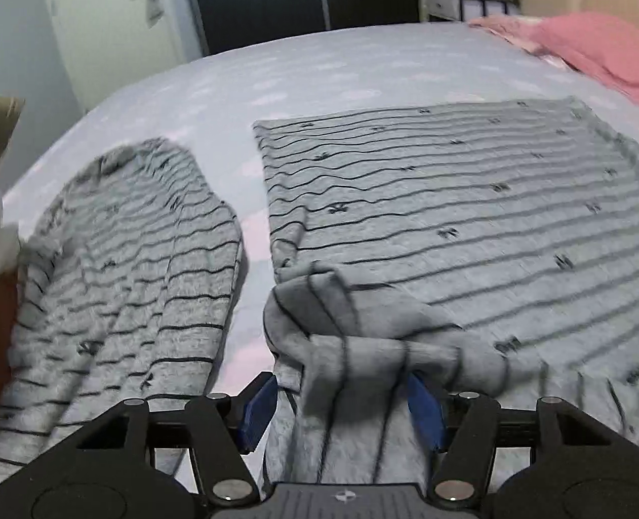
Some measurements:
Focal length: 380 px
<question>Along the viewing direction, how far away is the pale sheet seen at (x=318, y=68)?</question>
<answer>~0.760 m</answer>
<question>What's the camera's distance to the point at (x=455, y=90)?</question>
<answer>~0.566 m</answer>
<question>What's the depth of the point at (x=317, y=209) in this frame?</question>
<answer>~0.335 m</answer>
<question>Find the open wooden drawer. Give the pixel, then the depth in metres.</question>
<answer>There isn't an open wooden drawer in this view.</answer>
